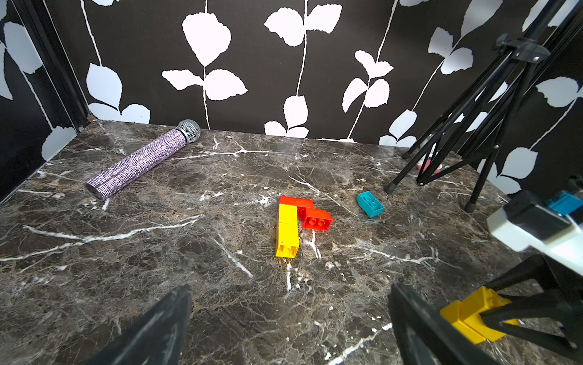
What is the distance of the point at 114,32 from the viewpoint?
1.391ft

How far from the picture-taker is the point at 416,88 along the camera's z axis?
60.0 centimetres

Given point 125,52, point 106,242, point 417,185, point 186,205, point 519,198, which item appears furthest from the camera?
point 417,185

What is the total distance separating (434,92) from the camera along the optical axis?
0.61 metres

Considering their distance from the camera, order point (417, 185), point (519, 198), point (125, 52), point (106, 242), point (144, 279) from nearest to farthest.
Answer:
point (519, 198)
point (144, 279)
point (106, 242)
point (125, 52)
point (417, 185)

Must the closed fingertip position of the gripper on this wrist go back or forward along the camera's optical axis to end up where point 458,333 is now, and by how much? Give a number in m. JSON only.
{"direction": "back", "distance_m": 0.031}

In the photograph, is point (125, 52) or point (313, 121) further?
point (313, 121)

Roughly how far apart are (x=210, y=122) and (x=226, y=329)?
47.6 cm

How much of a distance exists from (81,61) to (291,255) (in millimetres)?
589

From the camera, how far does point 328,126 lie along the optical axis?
0.64m

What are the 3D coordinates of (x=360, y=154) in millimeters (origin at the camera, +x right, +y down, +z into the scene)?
(219, -65, 607)

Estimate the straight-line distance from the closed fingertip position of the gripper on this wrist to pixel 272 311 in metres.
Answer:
0.20

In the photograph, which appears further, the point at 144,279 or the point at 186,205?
the point at 186,205

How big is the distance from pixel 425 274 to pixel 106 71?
759 millimetres

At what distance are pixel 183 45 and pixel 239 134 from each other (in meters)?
0.22

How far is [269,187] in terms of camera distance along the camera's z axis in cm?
43.3

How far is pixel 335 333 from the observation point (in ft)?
0.85

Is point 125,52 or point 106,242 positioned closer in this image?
point 106,242

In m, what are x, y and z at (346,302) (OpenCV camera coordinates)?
(0.086, 0.167, 0.291)

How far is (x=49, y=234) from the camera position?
0.28 meters

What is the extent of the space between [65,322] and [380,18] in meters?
0.72

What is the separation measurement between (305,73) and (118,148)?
461 millimetres

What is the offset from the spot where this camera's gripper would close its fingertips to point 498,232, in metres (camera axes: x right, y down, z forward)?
(0.211, 0.001, 0.108)

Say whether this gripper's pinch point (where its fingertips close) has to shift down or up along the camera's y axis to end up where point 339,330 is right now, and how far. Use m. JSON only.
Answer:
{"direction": "down", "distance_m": 0.134}

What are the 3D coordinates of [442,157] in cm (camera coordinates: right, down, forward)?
(36.9, -4.3, 48.1)

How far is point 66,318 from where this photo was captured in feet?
0.73

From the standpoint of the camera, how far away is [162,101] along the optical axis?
1.702 ft
